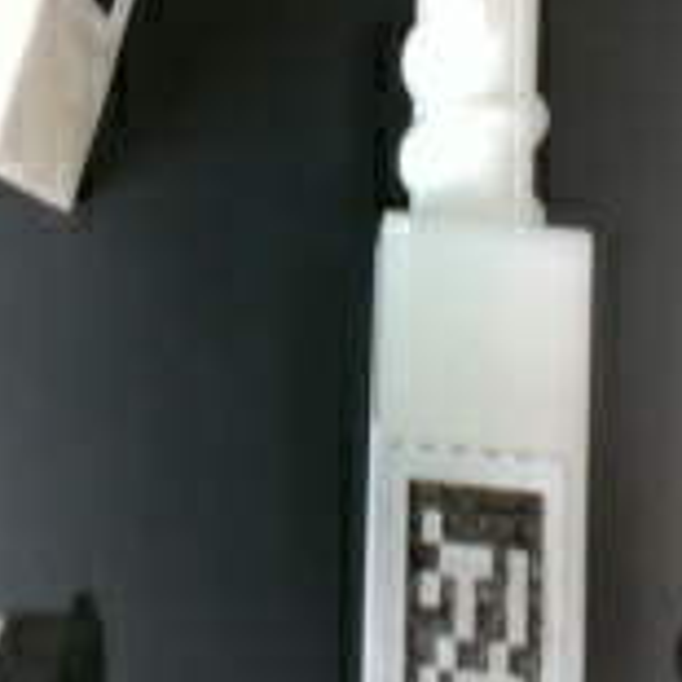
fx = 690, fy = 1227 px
<question>whats closer to the camera the point at <72, 561> or the point at <503, 640></question>
<answer>The point at <503, 640>.</answer>
<question>Tell me how far into the scene the point at <517, 407> sits, measured from the camera.</question>
<answer>99 millimetres.</answer>
<question>please estimate depth for the point at <578, 332></question>
<answer>99 millimetres.</answer>
<question>The point at <578, 332> and the point at <72, 561>: distance?</question>
<answer>92 millimetres.</answer>
<question>Need depth of the point at <310, 187> from the camera.</question>
<answer>129 millimetres.</answer>
<question>Work out how far the point at <112, 376> is from the camera's viewpoint.</question>
<answer>129 millimetres.</answer>
